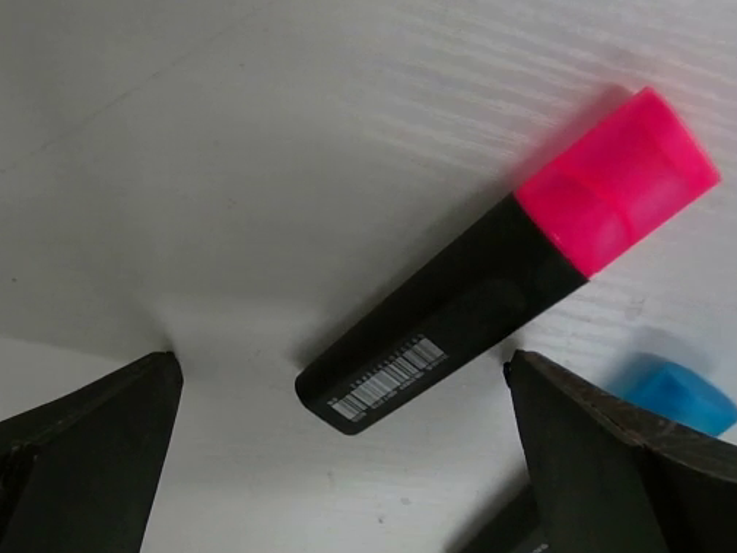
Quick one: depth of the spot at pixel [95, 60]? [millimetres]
113 millimetres
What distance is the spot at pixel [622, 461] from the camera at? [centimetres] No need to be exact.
9 centimetres
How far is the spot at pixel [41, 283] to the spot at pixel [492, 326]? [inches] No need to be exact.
4 inches
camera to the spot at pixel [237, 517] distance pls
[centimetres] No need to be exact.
18 centimetres
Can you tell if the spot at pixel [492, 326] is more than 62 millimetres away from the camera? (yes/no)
yes
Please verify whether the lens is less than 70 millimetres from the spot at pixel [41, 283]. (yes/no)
no
